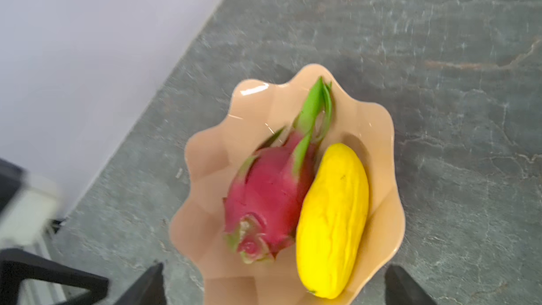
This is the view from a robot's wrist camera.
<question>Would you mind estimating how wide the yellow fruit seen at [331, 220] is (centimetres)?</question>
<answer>5.6</answer>
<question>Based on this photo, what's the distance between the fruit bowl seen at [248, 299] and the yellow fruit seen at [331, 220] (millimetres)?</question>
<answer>115</answer>
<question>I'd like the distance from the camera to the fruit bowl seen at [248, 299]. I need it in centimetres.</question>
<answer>28.3</answer>
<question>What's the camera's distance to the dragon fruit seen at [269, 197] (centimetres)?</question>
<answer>27.4</answer>
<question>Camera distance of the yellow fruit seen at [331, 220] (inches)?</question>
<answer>9.7</answer>
